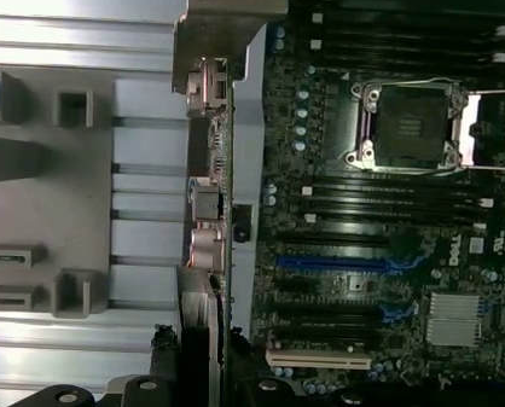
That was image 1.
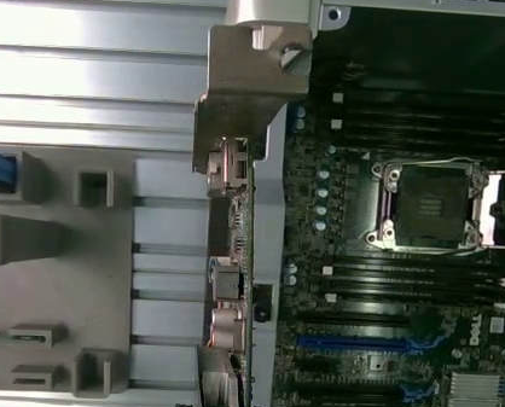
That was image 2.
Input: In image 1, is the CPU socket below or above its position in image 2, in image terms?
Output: above
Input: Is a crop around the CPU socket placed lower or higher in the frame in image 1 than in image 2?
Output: higher
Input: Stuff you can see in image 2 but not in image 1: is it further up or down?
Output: up
